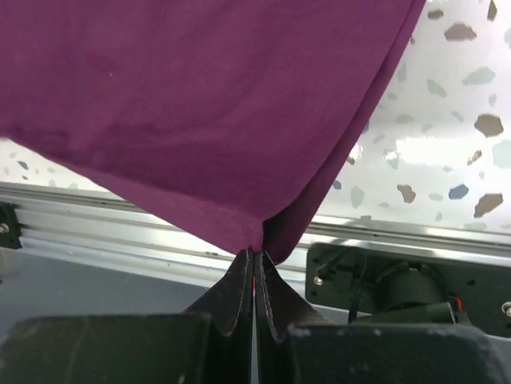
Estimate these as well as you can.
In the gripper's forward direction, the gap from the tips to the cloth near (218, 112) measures 179 mm.
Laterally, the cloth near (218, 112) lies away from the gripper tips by 33 mm to the left.
